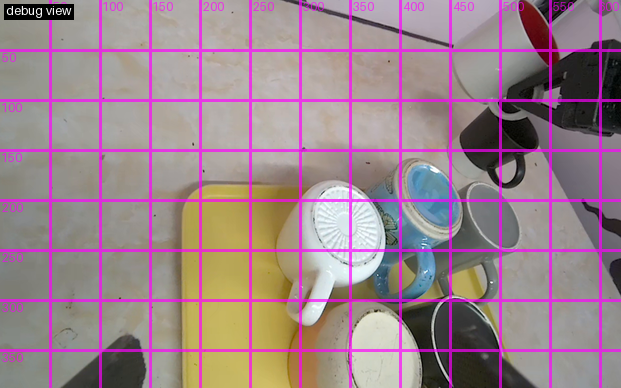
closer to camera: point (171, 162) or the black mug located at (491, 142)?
Point (171, 162).
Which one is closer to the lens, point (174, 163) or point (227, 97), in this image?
Point (174, 163).
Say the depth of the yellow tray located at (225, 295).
32.6 cm.
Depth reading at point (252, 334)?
32.4 cm.
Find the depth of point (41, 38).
34.7 cm.
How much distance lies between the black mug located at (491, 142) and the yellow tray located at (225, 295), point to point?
42.7 cm.
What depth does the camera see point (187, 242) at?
32.9 cm.
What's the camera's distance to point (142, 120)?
36.2 cm.
